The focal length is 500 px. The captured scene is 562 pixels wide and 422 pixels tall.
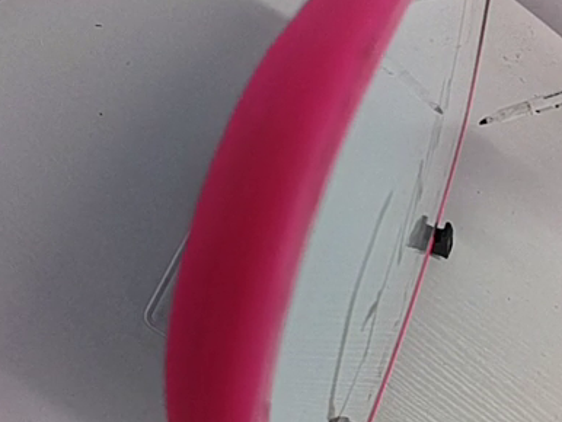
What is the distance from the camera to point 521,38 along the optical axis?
54.2 centimetres

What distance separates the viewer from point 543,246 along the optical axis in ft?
1.287

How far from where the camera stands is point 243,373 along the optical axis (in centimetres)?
5.2

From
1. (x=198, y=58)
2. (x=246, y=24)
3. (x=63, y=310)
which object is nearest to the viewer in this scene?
(x=63, y=310)

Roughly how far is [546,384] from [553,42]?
0.458 meters

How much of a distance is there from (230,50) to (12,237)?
23.3cm

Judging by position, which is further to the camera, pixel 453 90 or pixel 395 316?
pixel 453 90

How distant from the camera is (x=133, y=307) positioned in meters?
0.288

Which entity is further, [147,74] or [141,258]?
[147,74]

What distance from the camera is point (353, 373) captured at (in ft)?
0.983

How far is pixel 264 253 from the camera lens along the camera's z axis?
0.051 m

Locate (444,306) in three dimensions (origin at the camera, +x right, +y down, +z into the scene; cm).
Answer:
(11.8, 6.9, 34.1)

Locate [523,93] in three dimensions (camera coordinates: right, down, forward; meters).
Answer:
(0.263, -0.130, 0.486)

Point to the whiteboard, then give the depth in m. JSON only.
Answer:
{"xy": [258, 252], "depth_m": 0.051}

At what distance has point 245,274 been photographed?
51 millimetres

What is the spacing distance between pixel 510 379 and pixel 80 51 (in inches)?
16.60

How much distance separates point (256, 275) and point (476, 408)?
0.321 metres

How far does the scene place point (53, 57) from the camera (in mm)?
361
